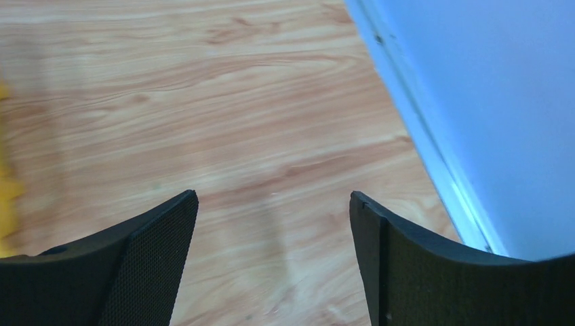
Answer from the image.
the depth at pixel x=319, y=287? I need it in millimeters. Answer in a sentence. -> Along the camera's viewing axis, pixel x=319, y=287 is 255 mm out.
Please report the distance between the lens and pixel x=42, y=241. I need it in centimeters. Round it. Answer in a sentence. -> From the lens, pixel x=42, y=241 is about 22 cm away.
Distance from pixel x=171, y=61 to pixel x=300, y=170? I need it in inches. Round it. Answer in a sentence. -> The real-world distance between pixel x=300, y=170 and pixel x=171, y=61 is approximately 7 in.
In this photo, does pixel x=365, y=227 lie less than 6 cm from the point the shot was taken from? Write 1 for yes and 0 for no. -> 0
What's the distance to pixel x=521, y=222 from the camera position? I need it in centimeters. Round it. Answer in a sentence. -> In this image, the depth of pixel x=521, y=222 is roughly 34 cm.
